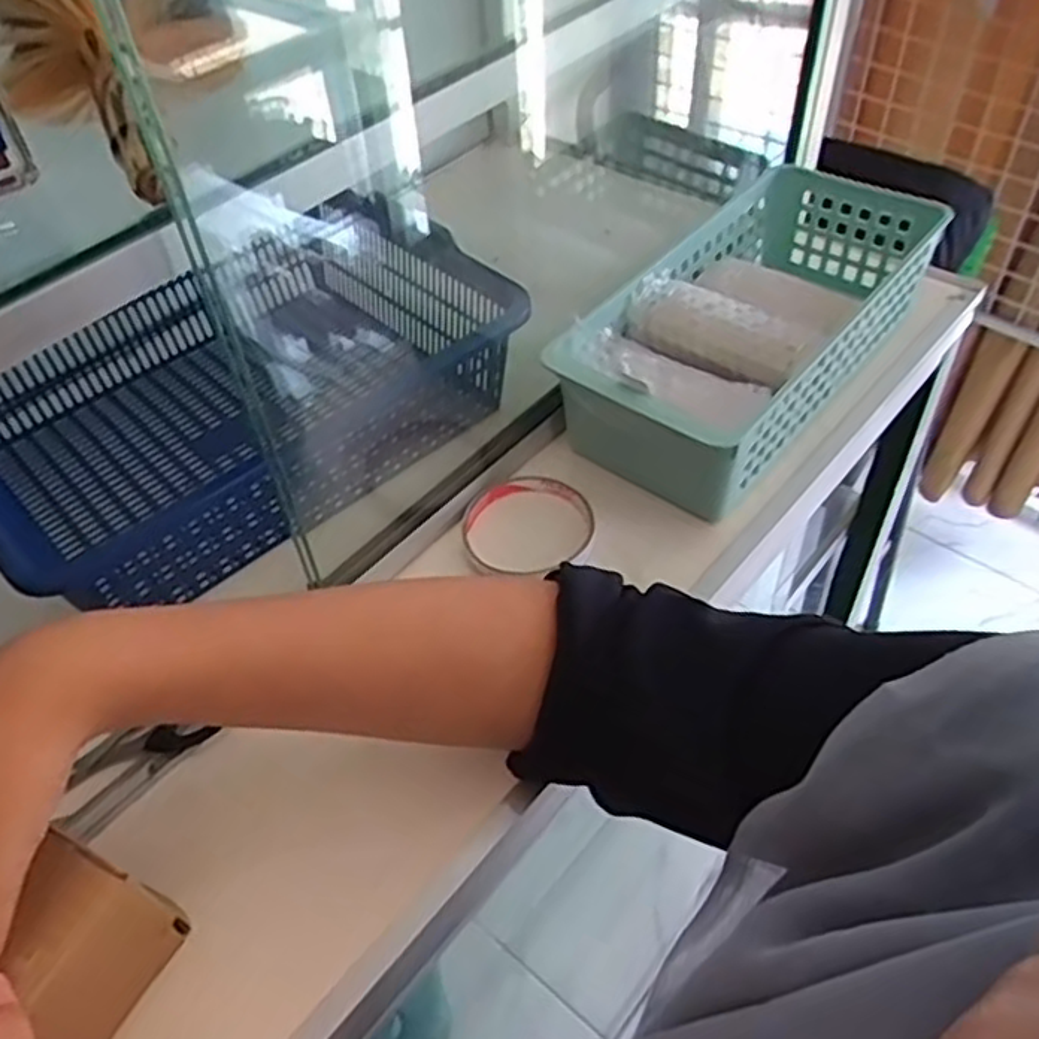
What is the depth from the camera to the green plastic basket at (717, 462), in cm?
61.7
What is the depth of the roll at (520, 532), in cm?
55.1
